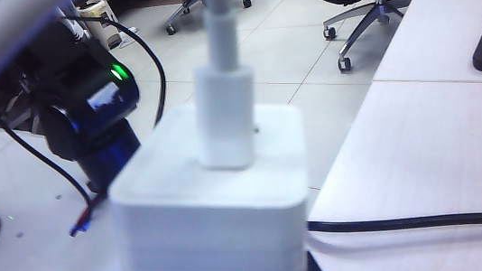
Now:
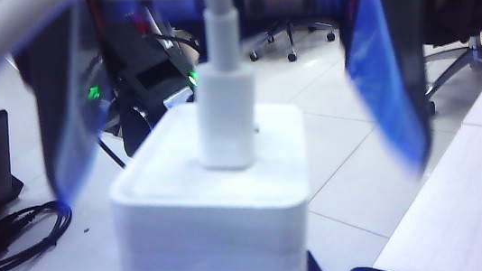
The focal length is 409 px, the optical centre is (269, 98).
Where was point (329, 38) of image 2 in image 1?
[246, 4]
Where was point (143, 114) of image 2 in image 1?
[63, 111]
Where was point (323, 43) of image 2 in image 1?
[240, 10]
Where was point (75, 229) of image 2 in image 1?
[6, 236]
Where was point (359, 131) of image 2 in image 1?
[286, 93]
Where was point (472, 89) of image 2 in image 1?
[381, 42]
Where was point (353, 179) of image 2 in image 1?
hidden
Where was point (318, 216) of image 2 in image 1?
hidden
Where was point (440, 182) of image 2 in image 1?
[358, 136]
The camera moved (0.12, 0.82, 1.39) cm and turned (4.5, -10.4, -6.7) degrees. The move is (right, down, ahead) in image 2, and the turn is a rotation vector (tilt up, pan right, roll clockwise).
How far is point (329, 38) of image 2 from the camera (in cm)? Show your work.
Same point in image 1: (246, 4)
Lens distortion: small
Without the rotation = (246, 4) rotated by (-4.5, 10.4, 6.7) degrees = (329, 39)
Shift in y = 39 − 38 = 1 px, too small to triangulate
Estimated depth ≈ 318.9 cm
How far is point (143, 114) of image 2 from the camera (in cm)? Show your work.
Same point in image 1: (63, 111)
Lens distortion: small
Without the rotation = (63, 111) rotated by (-4.5, 10.4, 6.7) degrees = (147, 123)
Shift in y = 123 − 114 = 9 px, too small to triangulate
Estimated depth ≈ 36.6 cm
